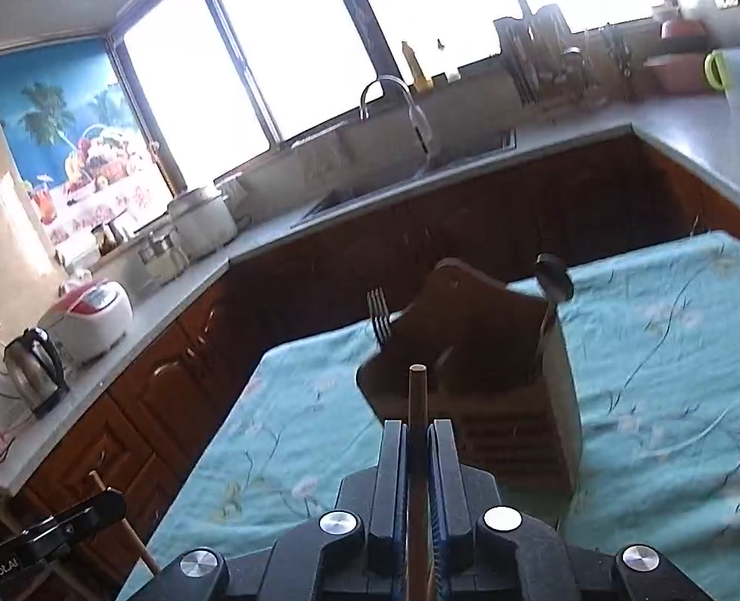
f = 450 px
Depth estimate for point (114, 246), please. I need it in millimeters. Close to 1755 millimeters.
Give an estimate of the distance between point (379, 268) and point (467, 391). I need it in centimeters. Approximately 118.5 centimeters.
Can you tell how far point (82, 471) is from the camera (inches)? 35.8 inches.
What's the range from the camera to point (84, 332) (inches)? It's about 45.9 inches away.
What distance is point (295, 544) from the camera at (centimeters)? It's 7.0 centimeters away.
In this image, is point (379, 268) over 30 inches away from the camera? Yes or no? yes
